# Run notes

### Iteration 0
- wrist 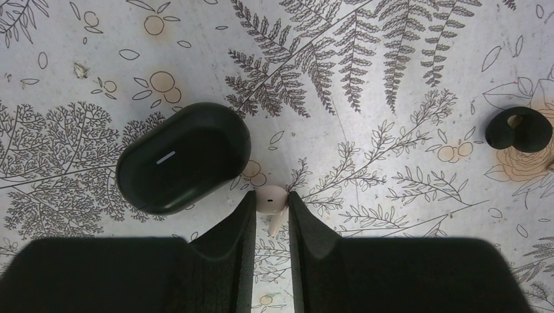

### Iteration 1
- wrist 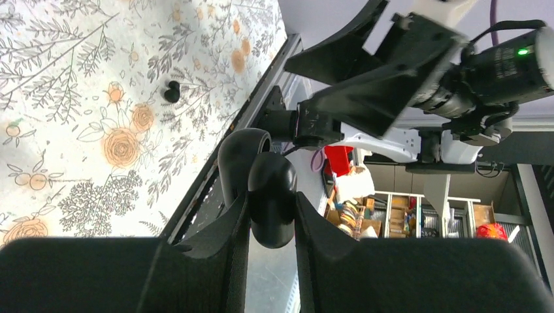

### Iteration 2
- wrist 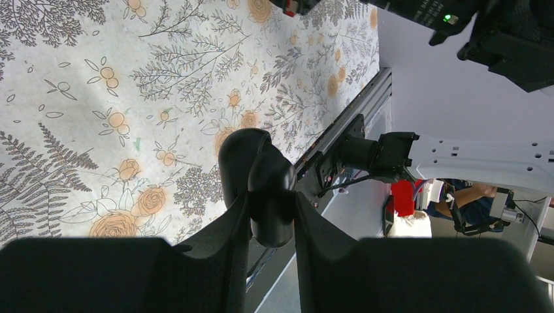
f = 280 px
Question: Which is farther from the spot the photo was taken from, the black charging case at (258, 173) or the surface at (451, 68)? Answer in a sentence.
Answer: I think the surface at (451, 68).

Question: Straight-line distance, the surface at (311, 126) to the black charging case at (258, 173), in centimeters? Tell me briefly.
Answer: Somewhere around 36.2 centimetres.

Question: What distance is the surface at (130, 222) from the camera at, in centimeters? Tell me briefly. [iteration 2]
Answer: 25.4 centimetres from the camera.

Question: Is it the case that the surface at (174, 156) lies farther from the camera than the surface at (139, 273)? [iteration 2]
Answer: yes

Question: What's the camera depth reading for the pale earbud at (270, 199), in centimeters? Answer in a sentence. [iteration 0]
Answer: Its depth is about 14.7 centimetres.

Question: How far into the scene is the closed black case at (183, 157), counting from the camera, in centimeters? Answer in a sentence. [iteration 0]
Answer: The camera is 12.1 centimetres from the closed black case at (183, 157).

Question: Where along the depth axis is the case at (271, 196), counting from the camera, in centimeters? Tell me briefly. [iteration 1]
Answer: Roughly 12.8 centimetres from the viewpoint.

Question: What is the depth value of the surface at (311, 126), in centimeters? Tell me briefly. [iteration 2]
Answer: Roughly 47.6 centimetres from the viewpoint.

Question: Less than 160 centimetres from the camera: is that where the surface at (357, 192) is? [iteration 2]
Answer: yes

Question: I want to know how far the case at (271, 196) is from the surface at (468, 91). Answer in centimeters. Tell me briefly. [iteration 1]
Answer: roughly 27.1 centimetres

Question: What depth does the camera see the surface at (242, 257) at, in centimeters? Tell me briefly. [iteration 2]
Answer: Close to 9.5 centimetres.

